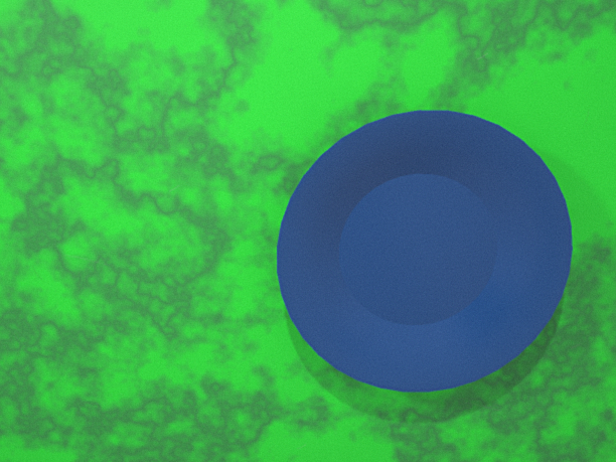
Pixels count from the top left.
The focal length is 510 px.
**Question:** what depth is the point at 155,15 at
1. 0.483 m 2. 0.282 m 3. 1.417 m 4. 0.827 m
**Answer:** 2

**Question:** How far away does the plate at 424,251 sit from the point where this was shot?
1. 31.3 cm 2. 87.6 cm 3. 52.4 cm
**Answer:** 1

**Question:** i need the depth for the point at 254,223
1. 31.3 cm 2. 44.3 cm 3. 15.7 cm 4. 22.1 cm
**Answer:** 1

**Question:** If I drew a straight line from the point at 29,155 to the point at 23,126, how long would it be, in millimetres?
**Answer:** 17 mm

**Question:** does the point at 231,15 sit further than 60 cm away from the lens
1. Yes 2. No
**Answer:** 2

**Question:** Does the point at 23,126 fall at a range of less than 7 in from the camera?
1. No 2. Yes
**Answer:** 1

